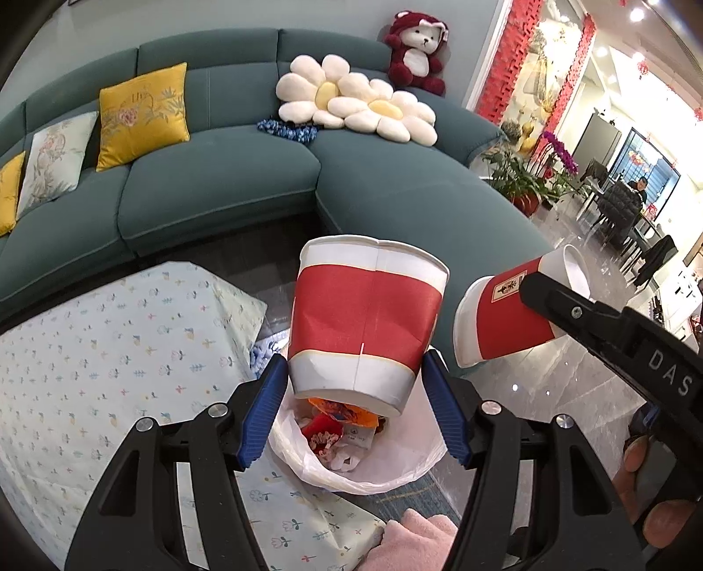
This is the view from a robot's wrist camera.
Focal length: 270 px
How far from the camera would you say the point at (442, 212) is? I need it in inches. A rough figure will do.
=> It's 29 in away.
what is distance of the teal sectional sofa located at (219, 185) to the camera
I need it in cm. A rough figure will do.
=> Close to 71 cm.
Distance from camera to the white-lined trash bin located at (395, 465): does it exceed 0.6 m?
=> no
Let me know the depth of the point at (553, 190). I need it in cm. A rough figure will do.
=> I'd estimate 186 cm.
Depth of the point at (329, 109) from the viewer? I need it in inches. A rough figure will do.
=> 42 in or so.
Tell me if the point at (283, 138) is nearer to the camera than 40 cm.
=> no
